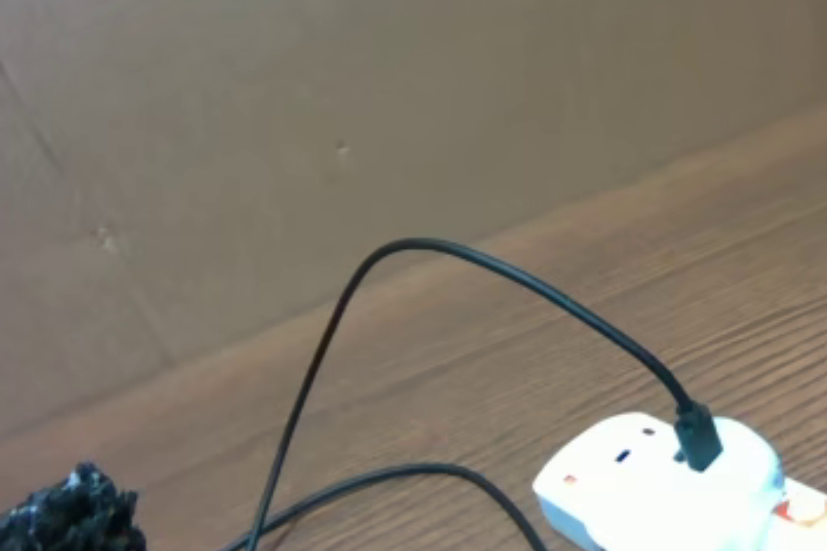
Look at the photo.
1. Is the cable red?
No, the cable is black.
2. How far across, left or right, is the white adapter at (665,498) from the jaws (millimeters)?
It's 51 millimetres right.
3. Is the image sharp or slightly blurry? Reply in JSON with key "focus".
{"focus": "slightly blurry"}
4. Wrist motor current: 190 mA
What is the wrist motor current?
The wrist motor current is 190 mA.
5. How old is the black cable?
Can't tell from a photo.
